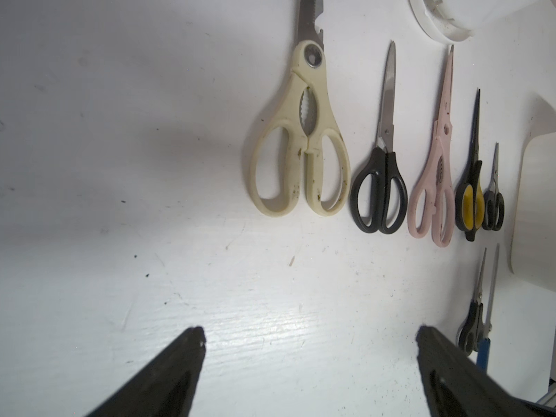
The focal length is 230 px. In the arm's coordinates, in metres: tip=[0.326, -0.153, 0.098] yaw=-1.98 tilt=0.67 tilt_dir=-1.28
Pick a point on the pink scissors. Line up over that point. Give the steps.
Pink scissors: pixel (434, 183)
Going straight down, the gripper lands at: (250, 273)
Gap right in the image ≈ 0.202 m
Gap up in the image ≈ 0.062 m
Image right, in the arm's axes = (cos(yaw), sin(yaw)) = (cos(-1.98), sin(-1.98)) = (-0.398, -0.917)
Image up, in the arm's axes = (-sin(yaw), cos(yaw)) = (0.917, -0.398)
Move = gap right × image right + gap up × image up = 0.202 × (-0.398, -0.917) + 0.062 × (0.917, -0.398) = (-0.024, -0.210) m
Goal = tip + move = (0.326, -0.153) + (-0.024, -0.210) = (0.302, -0.363) m
Distance to move = √((-0.024)² + (-0.210)²) = 0.211 m
Lined up to begin with (within 0.02 m)? 0.211 ≥ 0.02, so no
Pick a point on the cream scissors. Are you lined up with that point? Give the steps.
Cream scissors: pixel (307, 71)
Going straight down, the gripper lands at: (250, 273)
Gap right in the image ≈ 0.040 m
Gap up in the image ≈ 0.136 m
Image right, in the arm's axes = (cos(yaw), sin(yaw)) = (cos(-1.98), sin(-1.98)) = (-0.398, -0.917)
Image up, in the arm's axes = (-sin(yaw), cos(yaw)) = (0.917, -0.398)
Move = gap right × image right + gap up × image up = 0.040 × (-0.398, -0.917) + 0.136 × (0.917, -0.398) = (0.109, -0.091) m
Goal = tip + move = (0.326, -0.153) + (0.109, -0.091) = (0.435, -0.244) m
Distance to move = √(0.109² + (-0.091)²) = 0.142 m
Lined up (within 0.02 m)? 0.142 ≥ 0.02, so no
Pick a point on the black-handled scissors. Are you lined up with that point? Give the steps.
Black-handled scissors: pixel (495, 204)
Going straight down, the gripper lands at: (250, 273)
Gap right in the image ≈ 0.350 m
Gap up in the image ≈ 0.034 m
Image right, in the arm's axes = (cos(yaw), sin(yaw)) = (cos(-1.98), sin(-1.98)) = (-0.398, -0.917)
Image up, in the arm's axes = (-sin(yaw), cos(yaw)) = (0.917, -0.398)
Move = gap right × image right + gap up × image up = 0.350 × (-0.398, -0.917) + 0.034 × (0.917, -0.398) = (-0.108, -0.334) m
Goal = tip + move = (0.326, -0.153) + (-0.108, -0.334) = (0.218, -0.487) m
Distance to move = √((-0.108)² + (-0.334)²) = 0.351 m
Lined up (within 0.02 m)? 0.351 ≥ 0.02, so no
